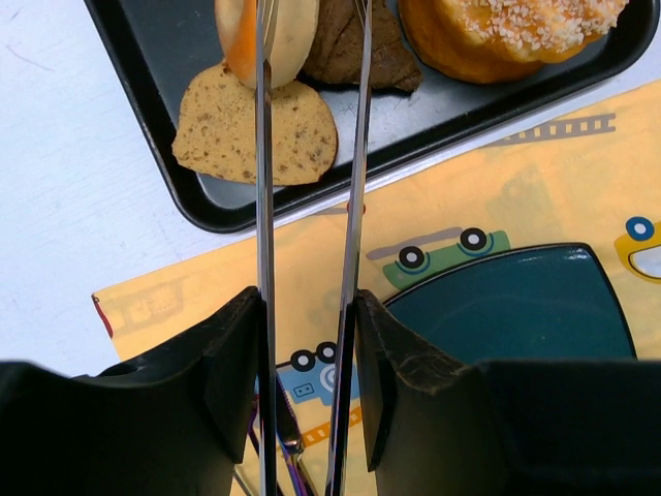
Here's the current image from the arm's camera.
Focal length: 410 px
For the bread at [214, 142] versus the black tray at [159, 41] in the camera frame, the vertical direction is down.
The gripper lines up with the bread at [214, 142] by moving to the left.
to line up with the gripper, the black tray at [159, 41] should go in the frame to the right.
